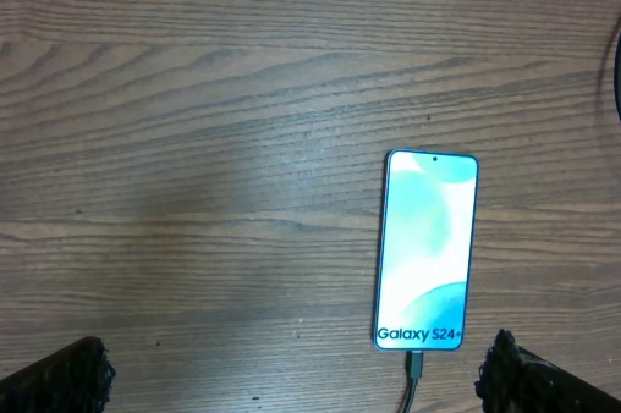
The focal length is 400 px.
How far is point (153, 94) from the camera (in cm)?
28.1
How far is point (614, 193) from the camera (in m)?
0.343
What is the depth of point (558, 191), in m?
0.335
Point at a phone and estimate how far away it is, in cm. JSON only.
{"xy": [430, 177], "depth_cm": 30.7}
